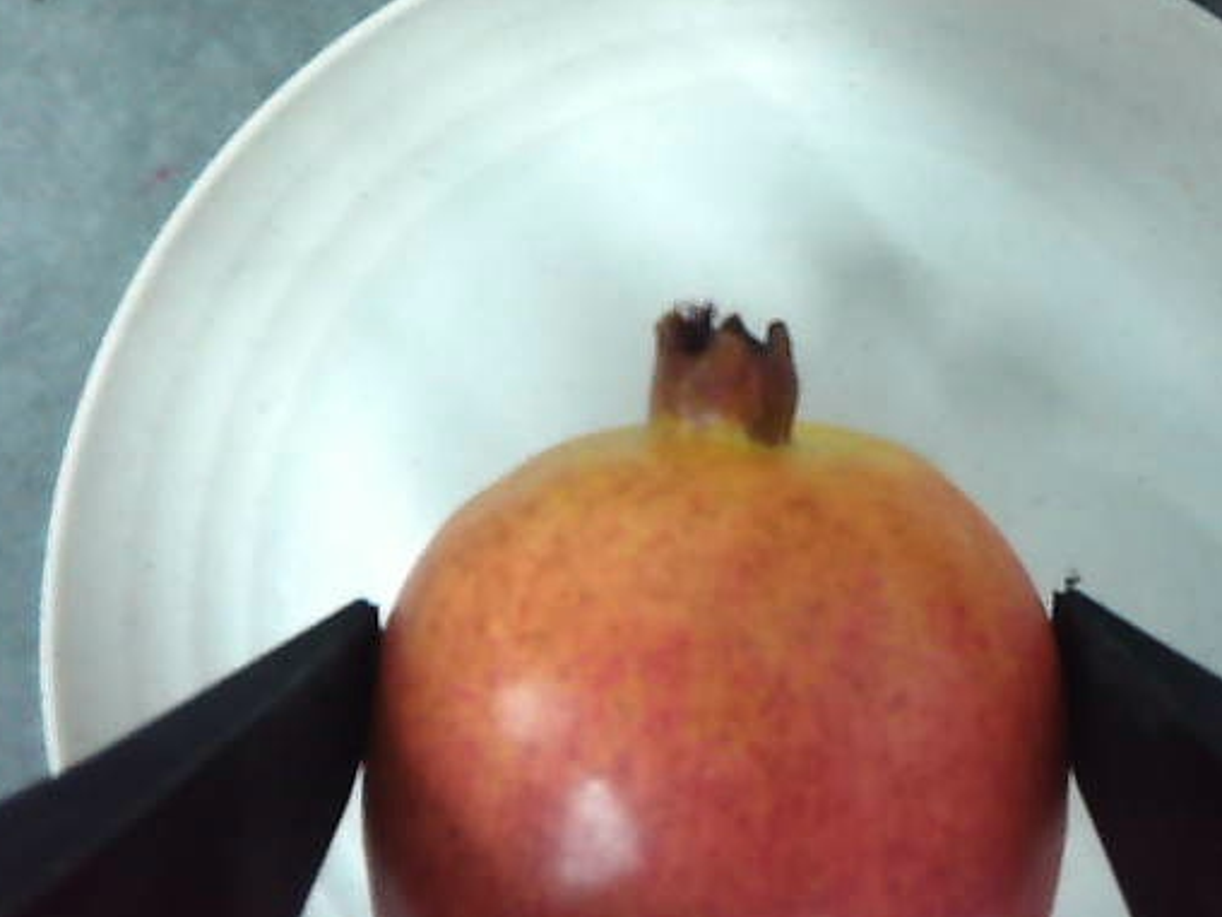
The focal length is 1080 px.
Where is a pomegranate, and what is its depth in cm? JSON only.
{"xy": [720, 691], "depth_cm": 9.2}
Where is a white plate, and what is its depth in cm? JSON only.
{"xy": [1129, 186], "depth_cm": 15.8}
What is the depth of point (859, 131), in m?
0.166
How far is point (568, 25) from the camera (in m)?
0.156
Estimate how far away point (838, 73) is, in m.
0.162
